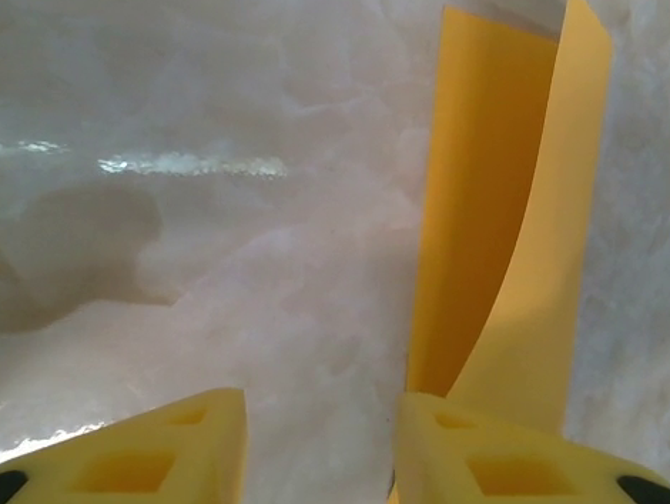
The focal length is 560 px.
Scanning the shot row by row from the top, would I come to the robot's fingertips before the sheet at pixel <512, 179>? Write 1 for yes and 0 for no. 0.
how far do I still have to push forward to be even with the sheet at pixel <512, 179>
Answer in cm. Looks like 10.7 centimeters.
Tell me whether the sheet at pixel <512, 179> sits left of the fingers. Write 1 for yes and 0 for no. 0
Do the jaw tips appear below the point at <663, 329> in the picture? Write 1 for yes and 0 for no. 1.
